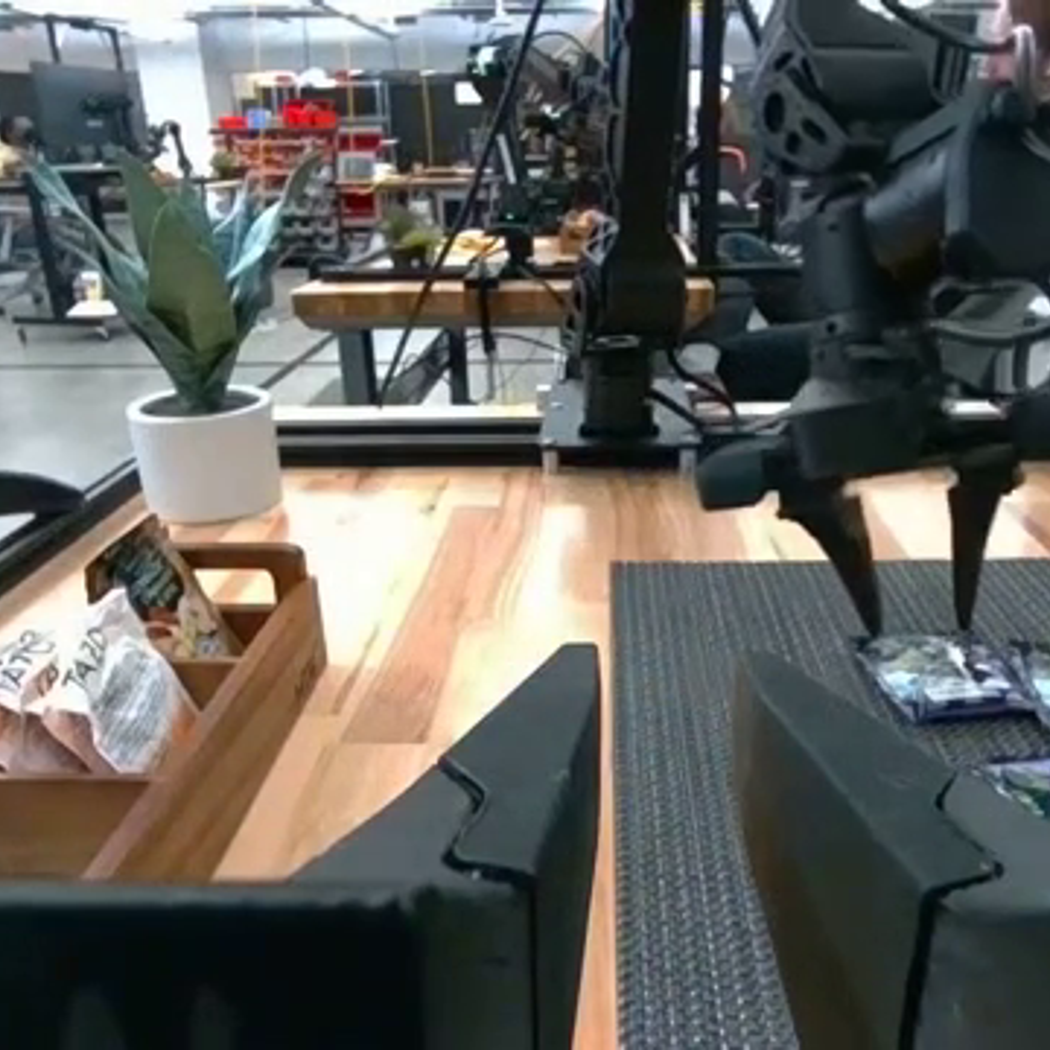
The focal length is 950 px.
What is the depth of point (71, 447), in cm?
304.4
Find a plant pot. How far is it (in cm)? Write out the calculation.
Position in the image: (205, 462)
Opposite edges: (139, 464), (278, 445)
Span in the image = √((278 − 139)² + (464 − 445)²) = 140 px
True span ≈ 9.5 cm
Depth = focal length × true span ÷ span in the image = 950 × 9.5 ÷ 140 = 64.5 cm
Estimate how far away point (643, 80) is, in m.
0.630
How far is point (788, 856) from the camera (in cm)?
8.6
